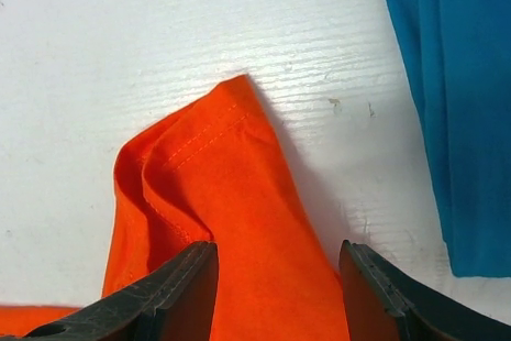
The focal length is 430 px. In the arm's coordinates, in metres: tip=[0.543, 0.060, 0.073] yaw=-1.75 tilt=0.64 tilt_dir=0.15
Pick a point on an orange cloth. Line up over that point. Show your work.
Orange cloth: at (204, 175)
Going straight down, the gripper lands at: (296, 204)
Offset right in the image: about -0.047 m
Offset up in the image: about 0.008 m
Image right, in the arm's axes = (cos(yaw), sin(yaw)) = (cos(-1.75), sin(-1.75)) = (-0.178, -0.984)
Image up, in the arm's axes = (-sin(yaw), cos(yaw)) = (0.984, -0.178)
Move = offset right * image right + offset up * image up = -0.047 * (-0.178, -0.984) + 0.008 * (0.984, -0.178) = (0.016, 0.045) m
Goal = tip + move = (0.543, 0.060) + (0.016, 0.045) = (0.559, 0.105) m
Distance to move = sqrt(0.016^2 + 0.045^2) = 0.048 m
Lined up before the move (within 0.02 m)? 0.048 >= 0.02, so no
